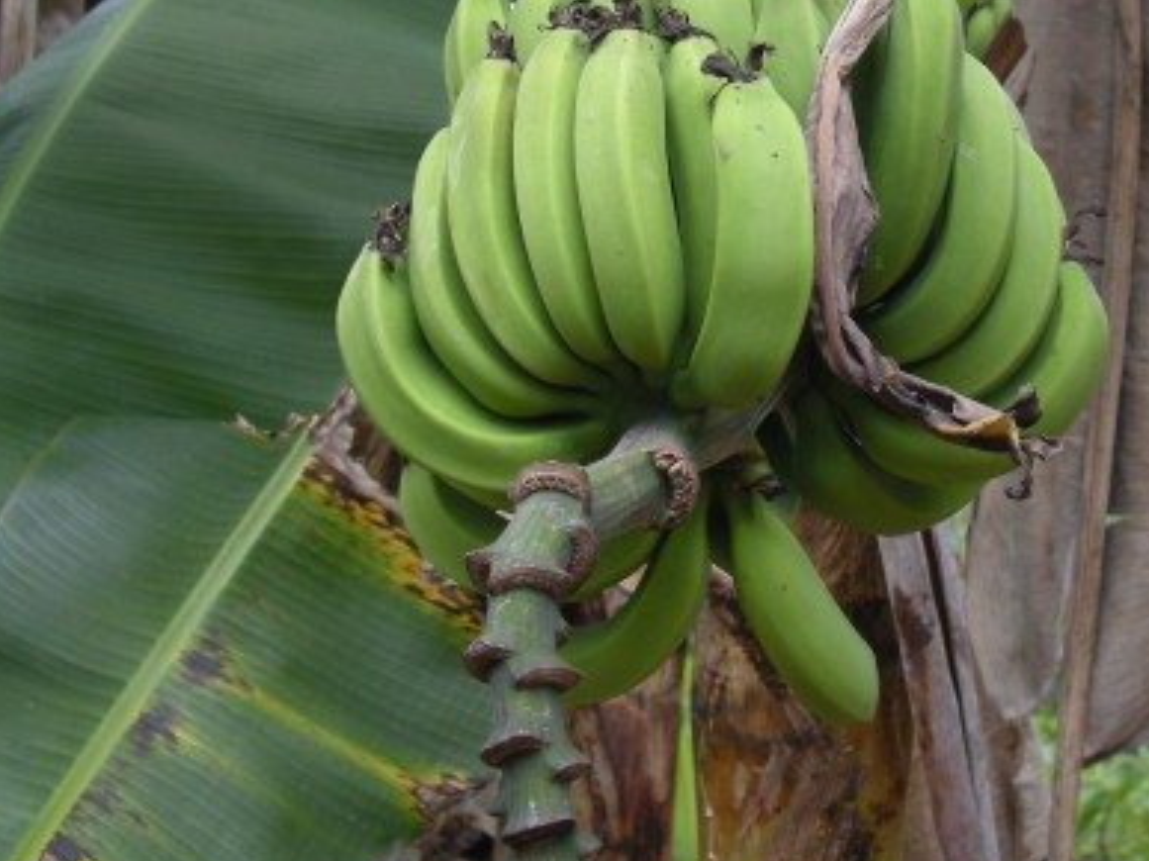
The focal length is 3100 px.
<question>depth of the green banana seen at x=630, y=197
I need it in metres.</question>
<answer>About 1.35 metres</answer>
<question>Does the banana bunch seen at x=705, y=250 fall at a range of less than 3 metres from the camera? Write 1 for yes and 0 for no.</question>
<answer>1</answer>
<question>From the green banana seen at x=630, y=197, how far is the spot at pixel x=289, y=262 (metres)?</question>
<answer>About 0.71 metres</answer>
<question>Let me know the depth of the leaf midrib seen at x=120, y=711. I need it in metres.</question>
<answer>About 1.79 metres</answer>
